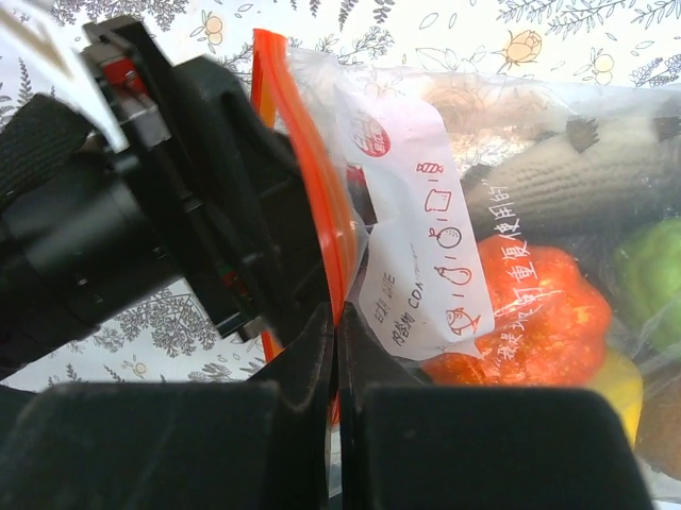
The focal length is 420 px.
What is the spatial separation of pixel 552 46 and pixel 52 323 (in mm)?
270

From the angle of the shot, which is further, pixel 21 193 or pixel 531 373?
pixel 531 373

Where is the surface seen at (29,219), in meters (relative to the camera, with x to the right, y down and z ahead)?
(-0.086, -0.011, 0.114)

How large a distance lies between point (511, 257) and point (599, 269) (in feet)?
0.173

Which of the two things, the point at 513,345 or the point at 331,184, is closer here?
the point at 331,184

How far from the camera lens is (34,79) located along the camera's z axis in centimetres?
27.1

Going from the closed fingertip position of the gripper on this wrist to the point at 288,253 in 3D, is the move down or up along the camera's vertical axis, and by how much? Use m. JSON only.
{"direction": "up", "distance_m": 0.021}

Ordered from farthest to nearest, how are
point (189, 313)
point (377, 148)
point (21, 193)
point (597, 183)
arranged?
point (189, 313) > point (597, 183) > point (377, 148) > point (21, 193)

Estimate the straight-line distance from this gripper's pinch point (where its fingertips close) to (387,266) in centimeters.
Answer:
2.5

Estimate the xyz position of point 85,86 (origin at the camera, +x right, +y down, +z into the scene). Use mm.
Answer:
(-60, -41, 97)

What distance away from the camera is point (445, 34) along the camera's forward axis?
0.779ft

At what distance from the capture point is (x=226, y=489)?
29 mm

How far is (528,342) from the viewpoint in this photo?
0.174 meters

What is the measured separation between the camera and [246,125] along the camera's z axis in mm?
105

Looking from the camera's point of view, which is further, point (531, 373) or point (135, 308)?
point (135, 308)

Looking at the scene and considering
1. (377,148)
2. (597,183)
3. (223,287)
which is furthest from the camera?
(597,183)

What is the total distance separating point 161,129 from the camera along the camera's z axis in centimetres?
10.6

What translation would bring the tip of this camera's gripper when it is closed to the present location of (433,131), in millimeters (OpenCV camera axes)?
(40, -73, 26)

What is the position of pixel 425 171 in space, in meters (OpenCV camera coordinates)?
(0.033, -0.034, 0.163)

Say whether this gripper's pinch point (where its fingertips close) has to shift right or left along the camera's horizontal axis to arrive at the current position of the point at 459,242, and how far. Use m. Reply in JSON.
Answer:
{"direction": "right", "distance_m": 0.045}

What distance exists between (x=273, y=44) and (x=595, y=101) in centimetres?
18.5

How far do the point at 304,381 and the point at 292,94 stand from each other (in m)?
0.102

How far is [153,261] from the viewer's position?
0.131m

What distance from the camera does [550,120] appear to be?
236 millimetres

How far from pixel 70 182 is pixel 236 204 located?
0.159 ft

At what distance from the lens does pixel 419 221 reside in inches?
6.15

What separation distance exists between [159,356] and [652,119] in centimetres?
33.2
